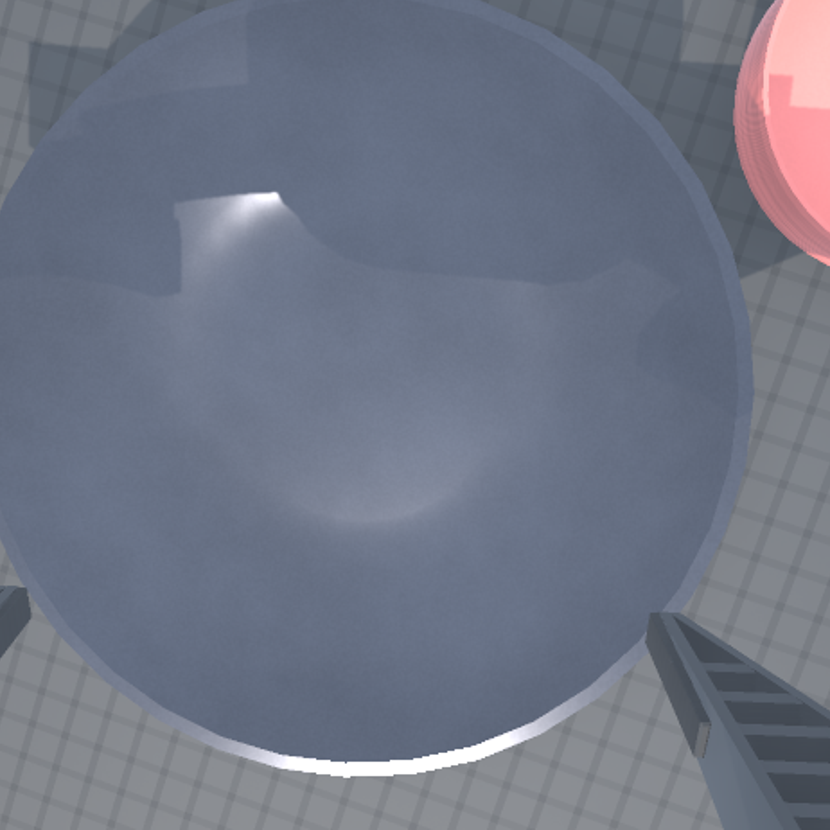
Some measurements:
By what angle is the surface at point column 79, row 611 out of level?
63 deg
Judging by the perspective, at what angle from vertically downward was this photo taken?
6 deg
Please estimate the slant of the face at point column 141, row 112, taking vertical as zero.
34 deg
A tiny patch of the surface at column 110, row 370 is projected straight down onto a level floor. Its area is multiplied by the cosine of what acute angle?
34 deg
